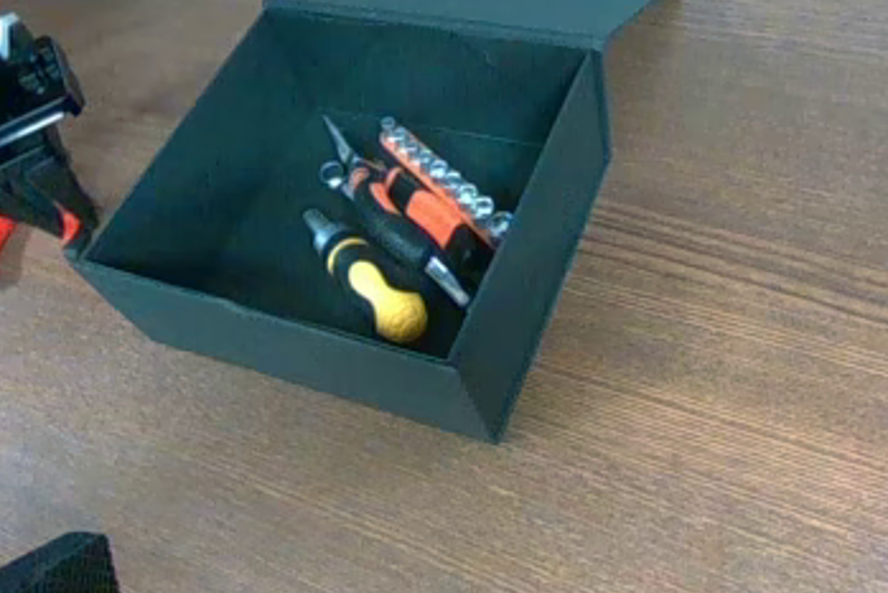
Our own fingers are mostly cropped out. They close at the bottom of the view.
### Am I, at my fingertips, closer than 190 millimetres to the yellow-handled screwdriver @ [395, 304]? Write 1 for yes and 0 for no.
0

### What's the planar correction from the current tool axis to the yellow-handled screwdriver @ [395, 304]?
59 millimetres left, 106 millimetres down

